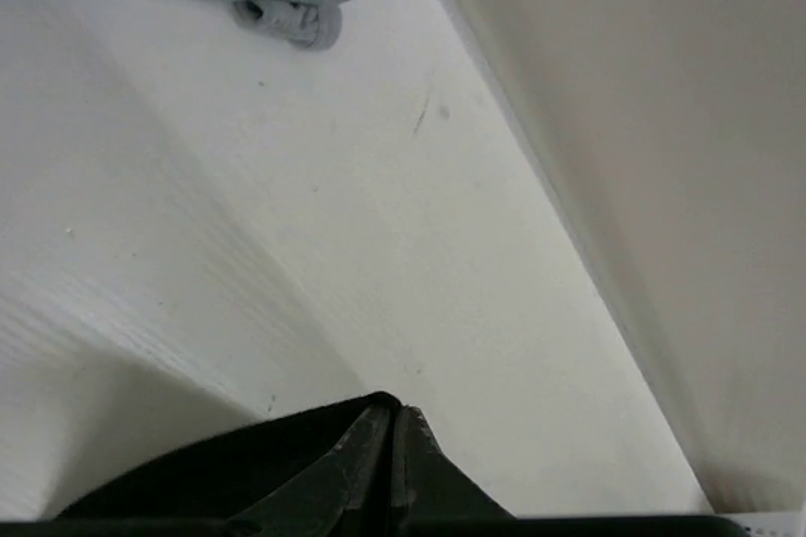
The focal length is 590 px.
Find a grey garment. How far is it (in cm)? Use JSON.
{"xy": [312, 26], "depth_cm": 24.3}
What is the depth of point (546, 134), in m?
0.40
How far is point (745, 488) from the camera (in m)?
0.70
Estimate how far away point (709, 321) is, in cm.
49.5
